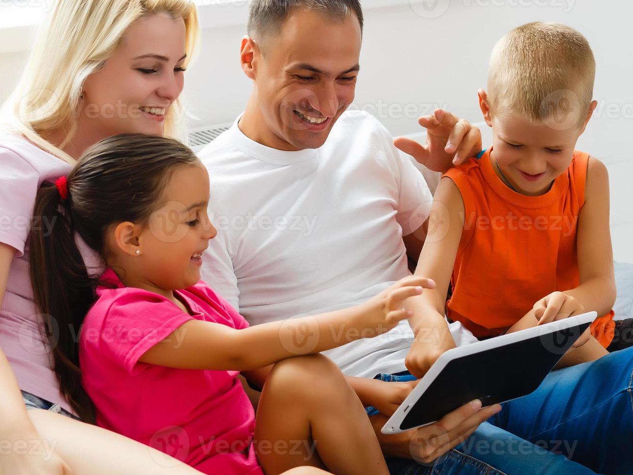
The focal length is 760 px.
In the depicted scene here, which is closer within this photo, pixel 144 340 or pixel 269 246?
pixel 144 340

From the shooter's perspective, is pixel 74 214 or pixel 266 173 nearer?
pixel 74 214

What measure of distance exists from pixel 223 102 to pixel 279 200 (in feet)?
2.41

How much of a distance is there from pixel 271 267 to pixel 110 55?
0.49m

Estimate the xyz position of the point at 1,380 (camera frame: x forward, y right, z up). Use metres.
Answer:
(1.05, -0.43, -0.20)

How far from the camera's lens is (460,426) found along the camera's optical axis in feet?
4.03

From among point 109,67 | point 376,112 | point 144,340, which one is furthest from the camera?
point 376,112

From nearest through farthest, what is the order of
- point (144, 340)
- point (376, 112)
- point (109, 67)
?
point (144, 340) < point (109, 67) < point (376, 112)

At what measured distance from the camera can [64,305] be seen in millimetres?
1201

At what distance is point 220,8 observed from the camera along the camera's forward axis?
6.66ft

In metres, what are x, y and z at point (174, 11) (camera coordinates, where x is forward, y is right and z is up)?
(1.41, -0.26, 0.42)

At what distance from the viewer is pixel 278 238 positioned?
149cm

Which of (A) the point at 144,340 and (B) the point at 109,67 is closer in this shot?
(A) the point at 144,340

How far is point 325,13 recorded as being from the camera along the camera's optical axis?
1.44 meters

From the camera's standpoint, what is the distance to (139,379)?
1136mm

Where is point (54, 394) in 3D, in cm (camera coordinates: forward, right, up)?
(117, -40, -24)

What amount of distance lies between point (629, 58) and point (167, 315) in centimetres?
222

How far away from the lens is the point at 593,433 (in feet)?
4.18

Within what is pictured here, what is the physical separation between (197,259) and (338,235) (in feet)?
1.28

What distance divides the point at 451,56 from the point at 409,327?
128 cm

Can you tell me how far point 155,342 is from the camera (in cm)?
108

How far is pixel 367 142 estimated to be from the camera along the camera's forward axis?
164 centimetres

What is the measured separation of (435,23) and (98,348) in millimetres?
1691
